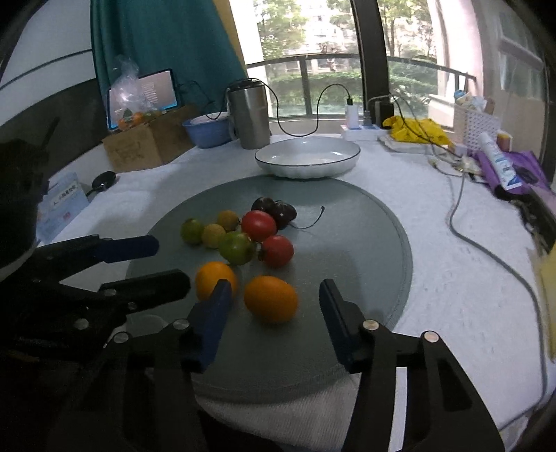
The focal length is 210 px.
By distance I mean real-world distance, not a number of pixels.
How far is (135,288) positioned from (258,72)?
2.208 metres

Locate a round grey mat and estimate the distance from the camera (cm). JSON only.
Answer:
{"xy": [365, 243], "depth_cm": 19.0}

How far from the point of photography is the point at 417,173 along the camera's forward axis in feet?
0.949

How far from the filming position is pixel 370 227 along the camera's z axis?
207 mm

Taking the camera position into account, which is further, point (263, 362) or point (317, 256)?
point (317, 256)

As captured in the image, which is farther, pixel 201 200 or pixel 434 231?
pixel 201 200

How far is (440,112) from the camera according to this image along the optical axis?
54.62 inches

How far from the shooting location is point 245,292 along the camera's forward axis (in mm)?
142

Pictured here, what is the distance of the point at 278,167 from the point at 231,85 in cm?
29.3

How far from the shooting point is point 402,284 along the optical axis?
0.482 feet

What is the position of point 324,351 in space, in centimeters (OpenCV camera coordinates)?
(3.2, 8.2, 12.0)

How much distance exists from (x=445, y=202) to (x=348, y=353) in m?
0.265

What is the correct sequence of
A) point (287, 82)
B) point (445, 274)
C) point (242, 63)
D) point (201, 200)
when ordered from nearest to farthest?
point (445, 274) → point (201, 200) → point (242, 63) → point (287, 82)

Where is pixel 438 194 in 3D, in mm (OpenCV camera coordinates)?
(228, -45, 234)

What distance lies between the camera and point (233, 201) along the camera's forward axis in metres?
0.293

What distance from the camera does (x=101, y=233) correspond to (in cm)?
28.4

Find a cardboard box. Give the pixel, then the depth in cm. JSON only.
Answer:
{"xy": [146, 144], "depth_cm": 45.8}

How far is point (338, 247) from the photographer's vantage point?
0.634ft

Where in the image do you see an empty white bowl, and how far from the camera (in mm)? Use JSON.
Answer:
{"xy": [308, 156], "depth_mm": 383}

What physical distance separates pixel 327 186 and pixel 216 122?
1.204 feet
